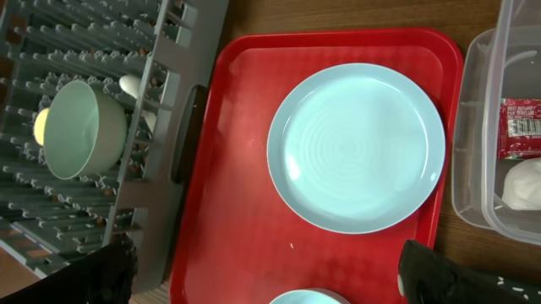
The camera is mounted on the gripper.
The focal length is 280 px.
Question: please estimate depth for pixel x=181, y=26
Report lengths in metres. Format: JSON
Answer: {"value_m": 0.37}

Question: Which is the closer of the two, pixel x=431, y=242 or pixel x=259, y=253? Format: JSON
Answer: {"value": "pixel x=431, y=242"}

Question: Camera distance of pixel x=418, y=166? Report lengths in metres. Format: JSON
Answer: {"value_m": 0.28}

